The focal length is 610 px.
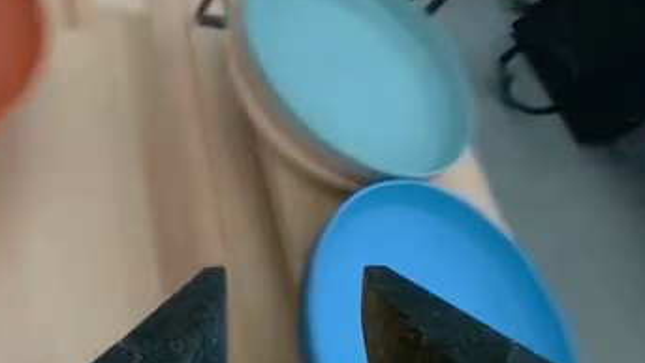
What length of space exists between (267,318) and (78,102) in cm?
18.6

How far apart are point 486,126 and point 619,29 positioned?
2.032 feet

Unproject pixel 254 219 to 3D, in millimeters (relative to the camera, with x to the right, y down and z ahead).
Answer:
(-47, 26, 415)

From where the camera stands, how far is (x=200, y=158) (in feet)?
1.35

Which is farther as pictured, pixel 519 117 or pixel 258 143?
pixel 519 117

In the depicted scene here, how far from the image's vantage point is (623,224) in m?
2.53

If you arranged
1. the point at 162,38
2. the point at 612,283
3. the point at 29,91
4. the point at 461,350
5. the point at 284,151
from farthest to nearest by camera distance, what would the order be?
the point at 612,283 > the point at 162,38 > the point at 284,151 > the point at 29,91 > the point at 461,350

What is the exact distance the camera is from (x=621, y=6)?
2381mm

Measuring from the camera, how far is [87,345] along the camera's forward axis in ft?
1.03

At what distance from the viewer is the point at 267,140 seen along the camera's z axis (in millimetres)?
417

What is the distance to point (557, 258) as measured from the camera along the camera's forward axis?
7.156 ft

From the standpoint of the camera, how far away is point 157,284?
13.89 inches

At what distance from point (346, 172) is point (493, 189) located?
6.088 ft

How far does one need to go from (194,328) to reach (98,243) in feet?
0.95

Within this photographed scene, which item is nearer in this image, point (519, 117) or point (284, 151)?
point (284, 151)

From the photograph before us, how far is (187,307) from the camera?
0.08 metres

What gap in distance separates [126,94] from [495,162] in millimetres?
1991

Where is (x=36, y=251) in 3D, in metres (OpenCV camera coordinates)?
(-0.158, 0.039, 0.320)

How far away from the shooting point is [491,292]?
1.318 feet

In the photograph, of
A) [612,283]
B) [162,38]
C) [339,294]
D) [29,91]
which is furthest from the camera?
[612,283]

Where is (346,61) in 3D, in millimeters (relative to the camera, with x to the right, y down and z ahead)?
(17, -91, 468)

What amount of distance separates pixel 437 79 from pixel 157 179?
0.24 m
